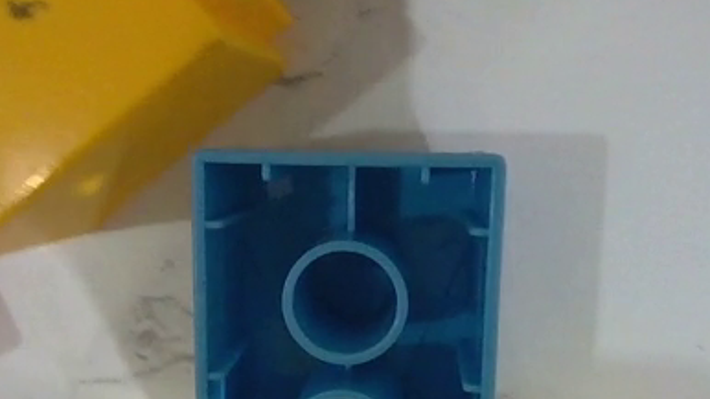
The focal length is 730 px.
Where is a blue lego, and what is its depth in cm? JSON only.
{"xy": [348, 269], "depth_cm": 8.6}
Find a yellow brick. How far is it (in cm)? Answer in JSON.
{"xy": [37, 26], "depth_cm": 6.9}
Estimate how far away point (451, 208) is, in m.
0.086
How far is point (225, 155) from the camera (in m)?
0.075
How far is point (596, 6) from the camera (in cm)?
9.2
